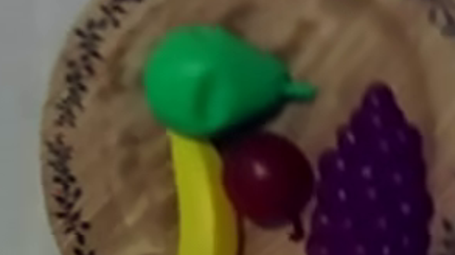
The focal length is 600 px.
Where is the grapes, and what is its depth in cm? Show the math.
Pixel: (371, 206)
Opposite edges: (314, 205), (430, 216)
Span in the image = √((430 - 314)² + (216 - 205)²) = 117 px
True span ≈ 6.3 cm
Depth = focal length · true span / span in the image = 600 · 6.3 / 117 = 32.3 cm
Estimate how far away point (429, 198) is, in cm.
32.0
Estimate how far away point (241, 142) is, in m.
0.341
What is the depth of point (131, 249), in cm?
40.8
